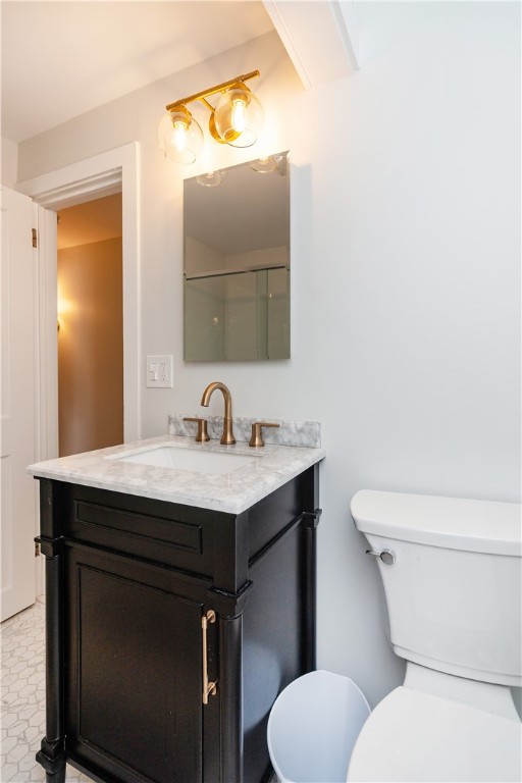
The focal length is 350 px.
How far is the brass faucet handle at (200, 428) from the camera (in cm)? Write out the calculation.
Edges: (183, 420), (207, 421)
Physical span ≈ 8.4 cm
Apparent span = √((207 - 183)² + (421 - 420)²) = 24 px
Depth = focal length × physical span / apparent span = 350 × 8.4 / 24 = 122.5 cm
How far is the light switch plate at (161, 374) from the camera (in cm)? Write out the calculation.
Edges: (159, 355), (159, 388)
Physical span ≈ 12.8 cm
Apparent span = 388 - 355 = 33 px
Depth = focal length × physical span / apparent span = 350 × 12.8 / 33 = 135.8 cm
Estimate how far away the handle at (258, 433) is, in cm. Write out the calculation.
Edges: (251, 426), (280, 426)
Physical span ≈ 9.1 cm
Apparent span = 280 - 251 = 29 px
Depth = focal length × physical span / apparent span = 350 × 9.1 / 29 = 109.8 cm
